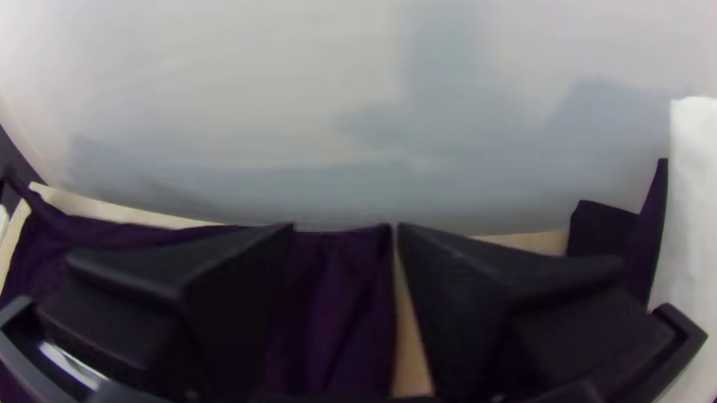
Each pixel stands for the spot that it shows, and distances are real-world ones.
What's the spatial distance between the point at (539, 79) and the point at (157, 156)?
20.5in.
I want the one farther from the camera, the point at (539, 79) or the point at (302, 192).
The point at (302, 192).
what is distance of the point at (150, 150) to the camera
15.2in.
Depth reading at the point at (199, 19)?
8.1in.
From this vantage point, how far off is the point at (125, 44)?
9.0in.
